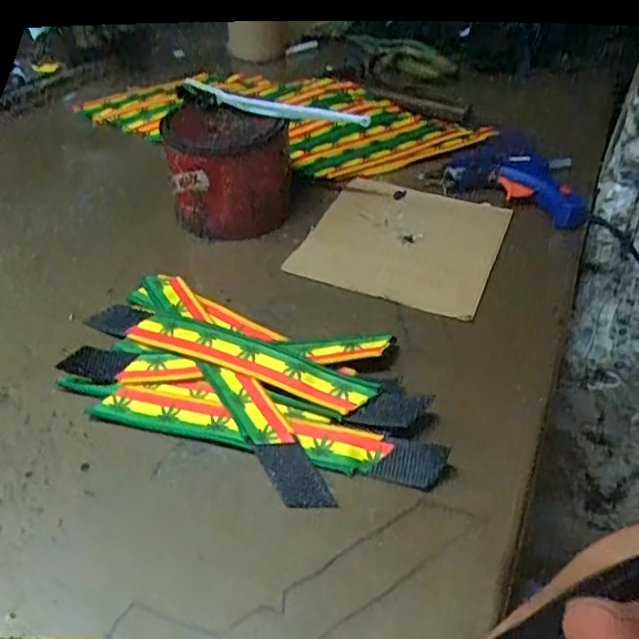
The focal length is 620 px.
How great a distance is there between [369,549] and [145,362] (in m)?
0.194

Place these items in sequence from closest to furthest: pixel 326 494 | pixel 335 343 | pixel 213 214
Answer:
pixel 326 494
pixel 335 343
pixel 213 214

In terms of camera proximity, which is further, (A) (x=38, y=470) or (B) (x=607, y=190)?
(B) (x=607, y=190)

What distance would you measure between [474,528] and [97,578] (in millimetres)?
199

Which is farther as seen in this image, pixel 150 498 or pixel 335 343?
pixel 335 343

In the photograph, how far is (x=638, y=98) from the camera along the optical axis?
496 mm

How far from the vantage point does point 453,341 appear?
0.450 metres

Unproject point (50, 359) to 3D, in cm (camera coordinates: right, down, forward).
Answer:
(-18.8, 2.8, 43.2)

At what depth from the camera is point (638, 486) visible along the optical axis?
2.247 ft

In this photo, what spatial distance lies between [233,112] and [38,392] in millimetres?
281

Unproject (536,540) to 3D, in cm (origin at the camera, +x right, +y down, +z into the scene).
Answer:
(28.5, 29.1, 81.1)

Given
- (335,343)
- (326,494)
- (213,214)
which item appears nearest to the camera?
(326,494)

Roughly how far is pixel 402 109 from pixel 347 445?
1.509 feet

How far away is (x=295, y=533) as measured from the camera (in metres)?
0.336

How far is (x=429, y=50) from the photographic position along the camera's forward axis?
0.808 m

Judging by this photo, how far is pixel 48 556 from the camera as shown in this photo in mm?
323

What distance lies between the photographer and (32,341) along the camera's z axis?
0.446m

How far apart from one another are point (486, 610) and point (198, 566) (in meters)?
0.148

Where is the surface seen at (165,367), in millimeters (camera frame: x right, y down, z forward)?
(-102, 32, 412)

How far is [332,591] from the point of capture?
31.0 cm

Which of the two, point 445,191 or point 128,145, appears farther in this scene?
point 128,145

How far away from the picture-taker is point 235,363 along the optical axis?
39.9 cm

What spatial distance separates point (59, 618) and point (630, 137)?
0.548 metres
